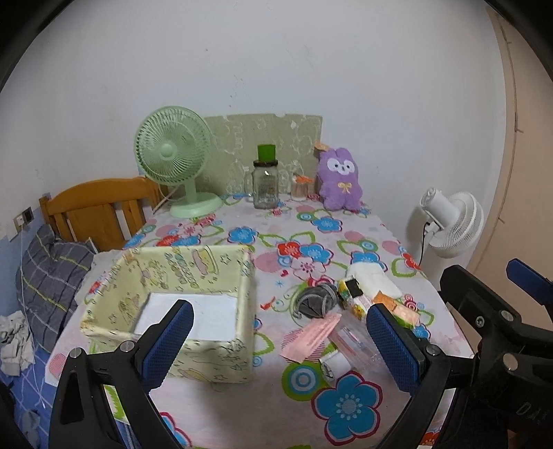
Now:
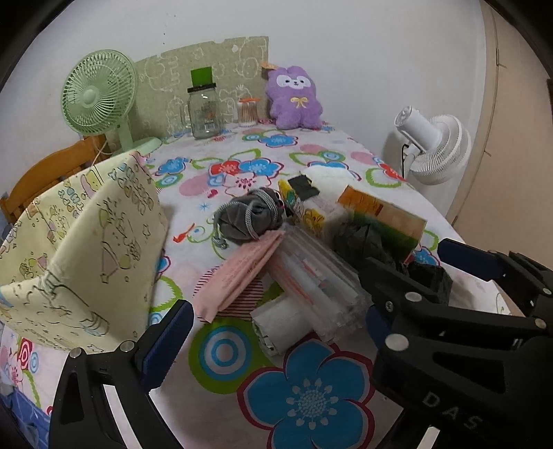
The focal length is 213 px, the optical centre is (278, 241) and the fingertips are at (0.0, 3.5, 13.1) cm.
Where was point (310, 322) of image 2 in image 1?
[354, 365]
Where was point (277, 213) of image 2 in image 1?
[335, 300]
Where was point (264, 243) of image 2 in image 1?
[329, 321]
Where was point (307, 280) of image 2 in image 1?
[352, 343]
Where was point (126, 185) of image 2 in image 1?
[251, 278]
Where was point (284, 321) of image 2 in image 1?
[340, 364]
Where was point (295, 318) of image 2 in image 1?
[345, 363]
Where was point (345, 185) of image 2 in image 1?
[378, 289]
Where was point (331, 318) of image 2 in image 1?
[364, 363]
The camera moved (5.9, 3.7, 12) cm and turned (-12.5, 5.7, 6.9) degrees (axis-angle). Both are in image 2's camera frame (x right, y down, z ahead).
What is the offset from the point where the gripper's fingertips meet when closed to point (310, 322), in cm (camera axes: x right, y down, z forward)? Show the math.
Match in image 1: (354, 365)
Lens distortion: too large to triangulate
Depth by eye ≈ 12.1 cm
Right of the camera ≈ 1.9 cm
Down from the camera ≈ 4.9 cm
From the fingertips = (right, down, depth) − fingertips = (1.9, 4.9, 12.1) − (0.0, 3.5, 13.1) = (1.9, 1.4, -1.0) cm
Between the fingers? maybe
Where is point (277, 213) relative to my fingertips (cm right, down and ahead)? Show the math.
Match in image 1: (335, 300)
Lens distortion: too large to triangulate
Depth by eye ≈ 18.5 cm
Right of the camera = (x − centre x) × depth ÷ focal length = (277 − 278) × 18.5 ÷ 213 = -0.1 cm
Down from the camera = (y − centre y) × depth ÷ focal length = (213 − 241) × 18.5 ÷ 213 = -2.4 cm
From the fingertips = (right, down, depth) − fingertips = (-0.1, -2.4, 18.5) − (0.0, 3.5, 13.1) = (-0.1, -5.9, 5.4) cm
Between the fingers? no
